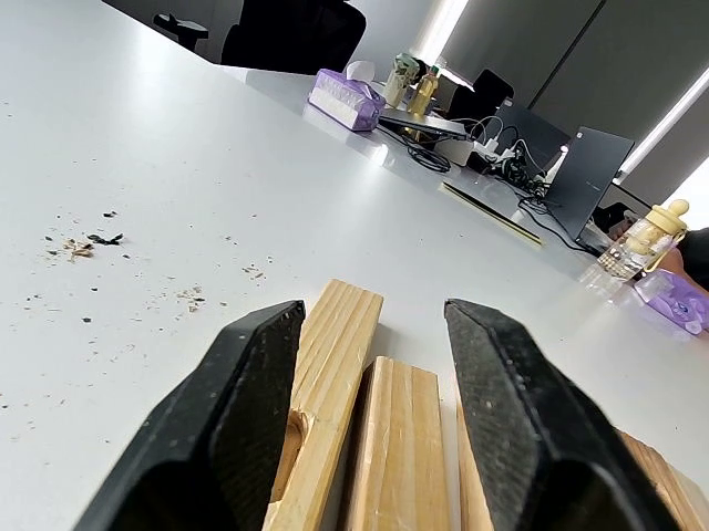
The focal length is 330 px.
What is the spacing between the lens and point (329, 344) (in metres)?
0.153

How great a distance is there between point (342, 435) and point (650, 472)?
0.189 meters

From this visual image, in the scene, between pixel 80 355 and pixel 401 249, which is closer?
pixel 80 355

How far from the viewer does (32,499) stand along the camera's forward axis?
0.285ft

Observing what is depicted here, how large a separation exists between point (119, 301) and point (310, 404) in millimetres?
94

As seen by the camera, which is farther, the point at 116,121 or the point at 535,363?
the point at 116,121

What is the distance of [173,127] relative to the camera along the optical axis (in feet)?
0.919

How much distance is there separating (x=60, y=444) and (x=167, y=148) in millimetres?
222

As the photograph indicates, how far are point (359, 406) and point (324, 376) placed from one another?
0.023m

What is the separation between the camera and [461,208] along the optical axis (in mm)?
549

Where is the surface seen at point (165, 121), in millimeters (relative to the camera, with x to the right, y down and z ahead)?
(-168, -140, 283)

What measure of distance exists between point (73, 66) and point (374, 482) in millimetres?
387

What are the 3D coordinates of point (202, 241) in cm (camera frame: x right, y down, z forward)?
(-9.5, -2.7, 19.6)

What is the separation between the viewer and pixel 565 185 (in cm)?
94.0

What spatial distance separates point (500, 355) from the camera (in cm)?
6.5

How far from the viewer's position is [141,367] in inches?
5.02

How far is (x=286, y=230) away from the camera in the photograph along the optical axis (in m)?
0.246

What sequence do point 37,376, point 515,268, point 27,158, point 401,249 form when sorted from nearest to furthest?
point 37,376 < point 27,158 < point 401,249 < point 515,268

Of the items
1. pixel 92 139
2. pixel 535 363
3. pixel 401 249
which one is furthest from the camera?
pixel 401 249

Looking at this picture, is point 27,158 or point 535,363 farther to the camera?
point 27,158

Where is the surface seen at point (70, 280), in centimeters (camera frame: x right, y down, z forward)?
(-12.3, -0.3, 14.0)

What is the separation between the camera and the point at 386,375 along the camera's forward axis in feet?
0.502

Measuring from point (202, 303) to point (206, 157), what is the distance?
0.163m
